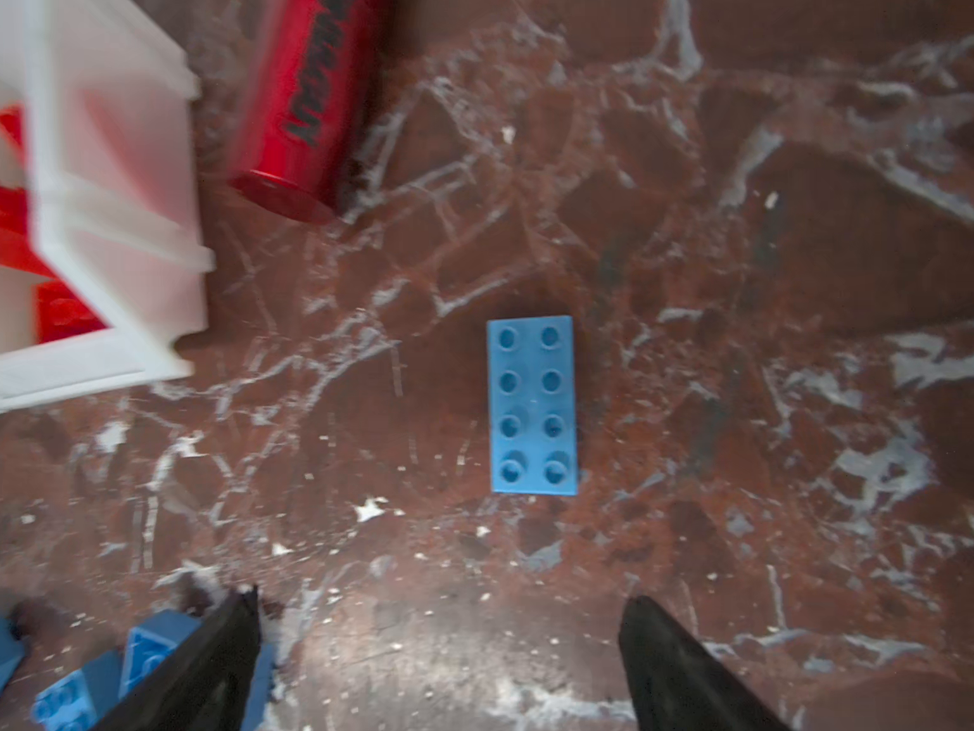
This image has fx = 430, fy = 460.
- Where the studs-up blue brick located at (531, 405) is the reference, is the red spray bottle right or left of it in the photo? Return JSON.
- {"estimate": "left"}
- quick one: in the image, would the red spray bottle go down or up to get to the studs-up blue brick located at (531, 405)? Return JSON.
- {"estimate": "down"}
- Would a 65 mm forward shift leave the gripper's fingertips beyond the red spray bottle? Return JSON.
- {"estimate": false}
- Would the gripper's fingertips stop short of the studs-up blue brick located at (531, 405) on a forward move of 100 mm? Return JSON.
- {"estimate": false}
